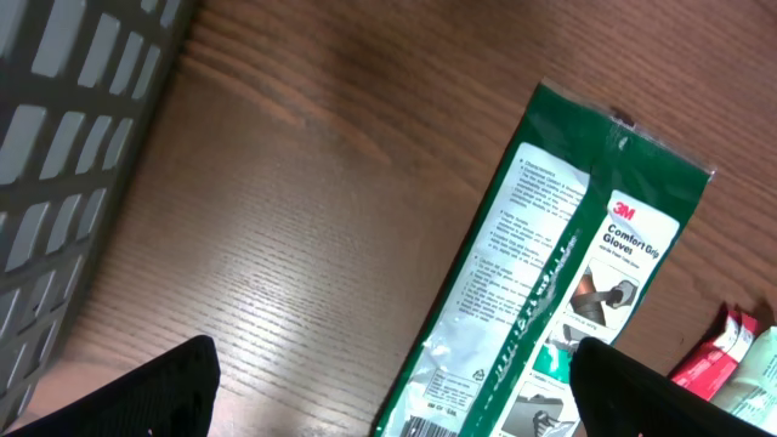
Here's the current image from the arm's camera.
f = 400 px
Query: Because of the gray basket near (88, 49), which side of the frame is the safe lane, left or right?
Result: right
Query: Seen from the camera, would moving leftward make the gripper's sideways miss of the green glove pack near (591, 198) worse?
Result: yes
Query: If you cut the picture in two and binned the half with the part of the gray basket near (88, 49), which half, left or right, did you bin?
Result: left
